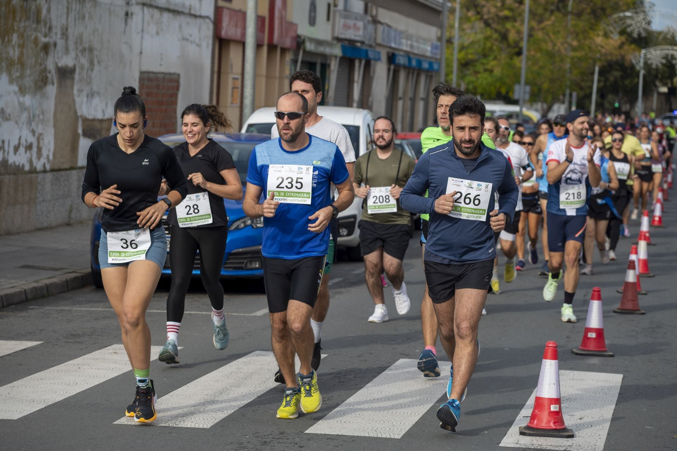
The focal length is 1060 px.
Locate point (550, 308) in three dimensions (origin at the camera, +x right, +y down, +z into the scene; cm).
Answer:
(224, 88, 1122)

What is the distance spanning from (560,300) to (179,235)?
522 centimetres

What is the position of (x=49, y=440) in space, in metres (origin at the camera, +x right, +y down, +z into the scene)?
(-1.59, 1.18, 5.84)

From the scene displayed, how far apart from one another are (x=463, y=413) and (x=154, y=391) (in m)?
1.93

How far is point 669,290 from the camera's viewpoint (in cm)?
1284

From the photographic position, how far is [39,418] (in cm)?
629

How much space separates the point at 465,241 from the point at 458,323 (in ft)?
1.63

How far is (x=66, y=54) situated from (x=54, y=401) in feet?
36.7

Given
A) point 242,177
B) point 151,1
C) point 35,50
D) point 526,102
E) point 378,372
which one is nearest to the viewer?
point 378,372

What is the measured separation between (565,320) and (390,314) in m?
1.70

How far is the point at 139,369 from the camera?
6.20 metres

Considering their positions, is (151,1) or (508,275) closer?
(508,275)

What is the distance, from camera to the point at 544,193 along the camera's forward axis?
439 inches

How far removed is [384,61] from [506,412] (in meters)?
35.1

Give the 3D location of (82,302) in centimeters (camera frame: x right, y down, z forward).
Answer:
(-261, 78, 1084)

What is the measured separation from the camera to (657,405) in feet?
23.1

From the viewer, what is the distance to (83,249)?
13906 millimetres

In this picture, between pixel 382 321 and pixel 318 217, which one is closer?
pixel 318 217

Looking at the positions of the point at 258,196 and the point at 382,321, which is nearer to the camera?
the point at 258,196

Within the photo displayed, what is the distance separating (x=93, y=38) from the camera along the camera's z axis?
58.9 ft

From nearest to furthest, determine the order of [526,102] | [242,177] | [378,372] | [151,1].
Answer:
[378,372], [242,177], [151,1], [526,102]

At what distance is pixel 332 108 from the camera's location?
1566cm

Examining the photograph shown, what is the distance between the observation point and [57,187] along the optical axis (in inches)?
645
